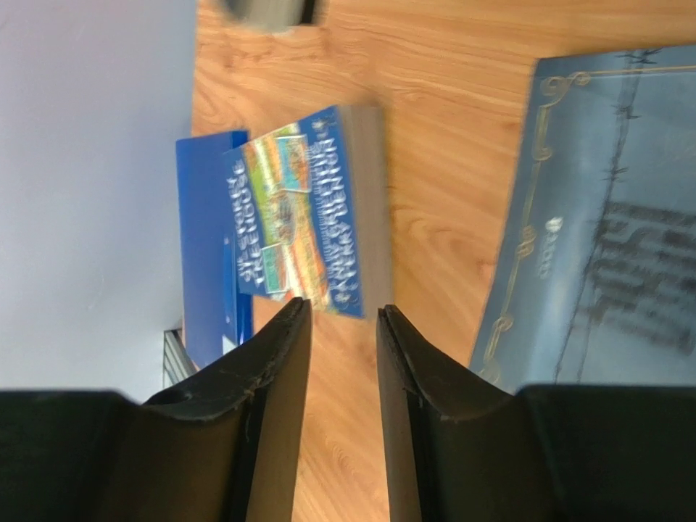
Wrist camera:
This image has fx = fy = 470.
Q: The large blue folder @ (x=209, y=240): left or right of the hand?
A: Left.
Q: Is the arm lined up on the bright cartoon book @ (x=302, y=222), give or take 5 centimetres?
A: Nope.
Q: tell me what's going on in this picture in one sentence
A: a gripper is pointed down at a wood-grain surface where a thick, colourful book rests partly on a flat blue item, with a dark blue-grey cover off to the right.
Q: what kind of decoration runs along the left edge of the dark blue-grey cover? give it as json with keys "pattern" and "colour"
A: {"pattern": "thin line with curly scrolls", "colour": "gold"}
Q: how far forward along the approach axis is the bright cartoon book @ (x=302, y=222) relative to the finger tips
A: Approximately 15.1 centimetres.
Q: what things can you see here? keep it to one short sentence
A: there's a thick colourful book, a flat blue item under it, a dark blue-grey book or folder, a wooden surface and two dark gripper fingers.
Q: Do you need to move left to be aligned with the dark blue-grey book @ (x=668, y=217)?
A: Nope.
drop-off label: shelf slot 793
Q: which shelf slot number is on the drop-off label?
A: the label says shelf slot 793.
